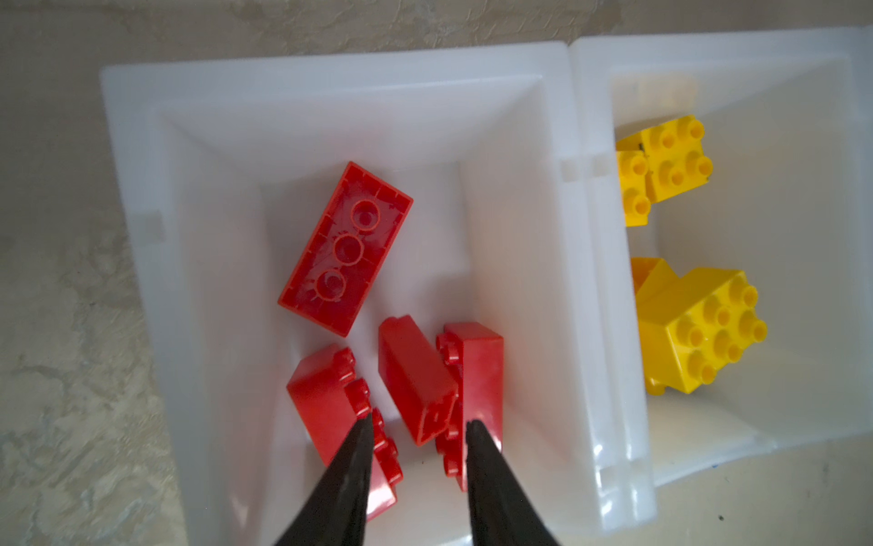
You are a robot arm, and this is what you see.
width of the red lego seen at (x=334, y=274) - 3 cm.
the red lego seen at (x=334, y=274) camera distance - 13 cm.
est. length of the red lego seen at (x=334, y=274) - 6 cm.
